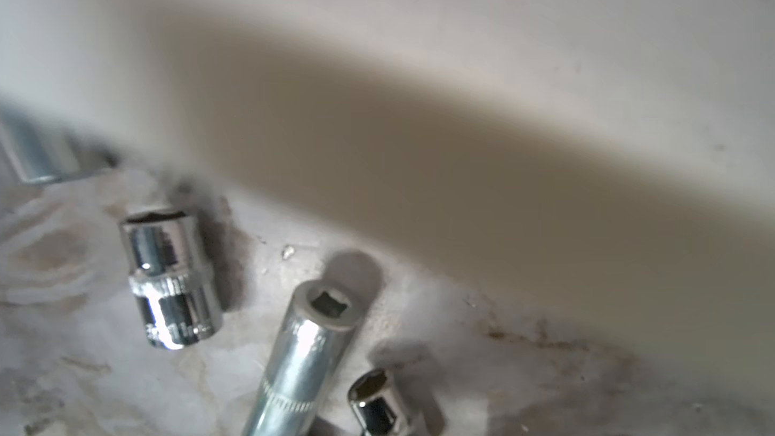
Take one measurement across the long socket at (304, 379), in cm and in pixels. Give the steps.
True size ≈ 1.5 cm
Edge pixels: (268, 363), (326, 390)
Apparent size = √((326 − 268)² + (390 − 363)²) = 64 px
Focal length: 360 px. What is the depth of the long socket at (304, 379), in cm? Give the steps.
Distance from the camera = focal length × true size / apparent size = 360 × 1.5 / 64 = 8.4 cm
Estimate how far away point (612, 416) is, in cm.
9.2
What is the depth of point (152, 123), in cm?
8.6
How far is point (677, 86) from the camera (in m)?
0.062
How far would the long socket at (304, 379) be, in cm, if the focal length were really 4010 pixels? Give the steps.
Distance from the camera = focal length × true size / apparent size = 4010 × 1.5 / 64 = 94.0 cm
